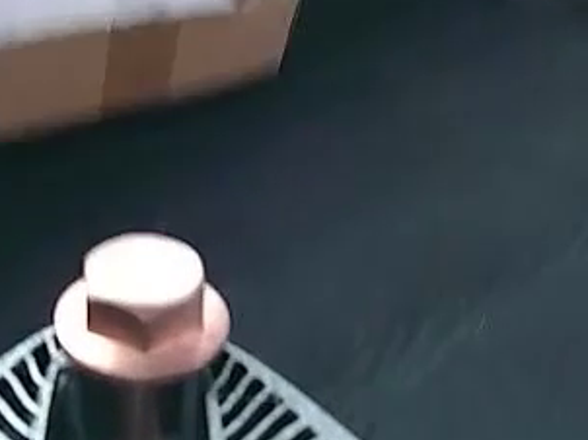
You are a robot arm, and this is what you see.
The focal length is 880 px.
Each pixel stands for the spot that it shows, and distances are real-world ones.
The direct distance between the spot at (548, 37) and the spot at (275, 65) works out to 26.4 cm.
The spot at (209, 339) lies at a distance from the spot at (283, 314) of about 31.8 cm.
Relative to the camera, the spot at (548, 37) sits at a depth of 74.7 cm.
The spot at (209, 339) appears at a camera distance of 11.6 cm.
